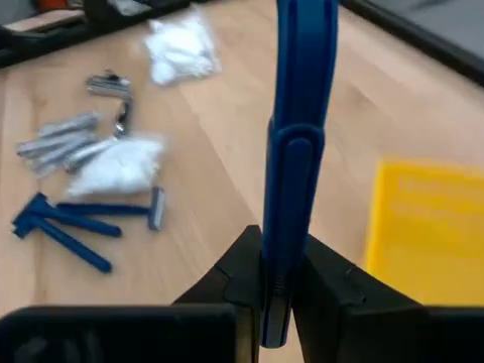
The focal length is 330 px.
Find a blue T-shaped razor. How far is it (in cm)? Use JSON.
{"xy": [306, 15], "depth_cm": 4.9}
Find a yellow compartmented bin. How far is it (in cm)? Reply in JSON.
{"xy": [465, 231], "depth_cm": 26.0}
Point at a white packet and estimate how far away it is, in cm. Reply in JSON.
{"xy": [180, 46], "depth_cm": 46.2}
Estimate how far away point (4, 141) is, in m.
0.416
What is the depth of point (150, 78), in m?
0.470
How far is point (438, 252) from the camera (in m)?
0.258
